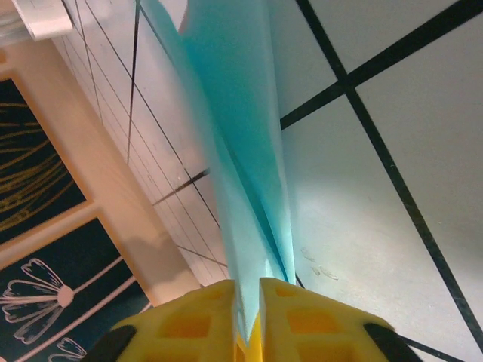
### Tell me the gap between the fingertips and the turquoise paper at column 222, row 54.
0.09 m

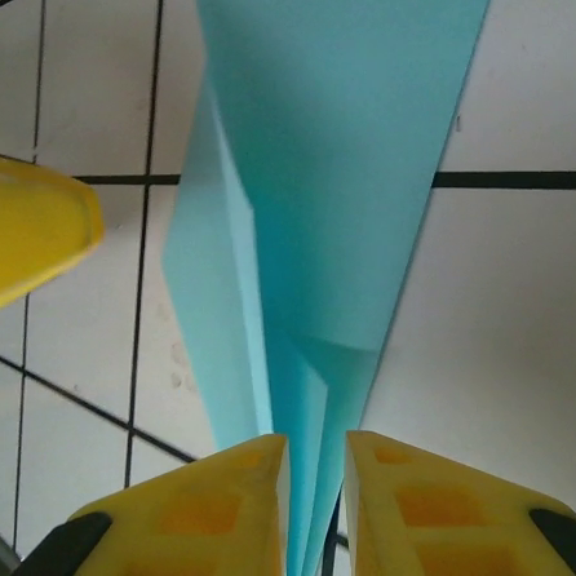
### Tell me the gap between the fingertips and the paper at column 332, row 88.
0.10 m

